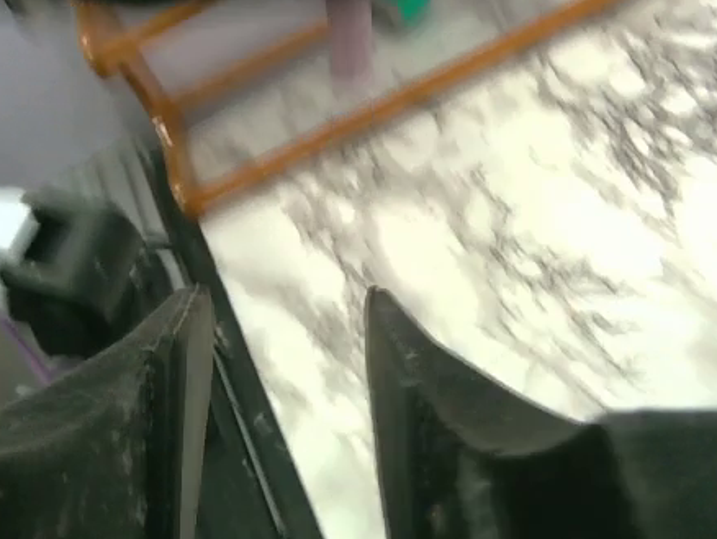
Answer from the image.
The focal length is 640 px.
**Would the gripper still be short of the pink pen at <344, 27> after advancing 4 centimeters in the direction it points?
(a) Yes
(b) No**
(a)

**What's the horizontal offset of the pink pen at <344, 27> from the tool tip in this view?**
1.4 centimeters to the right

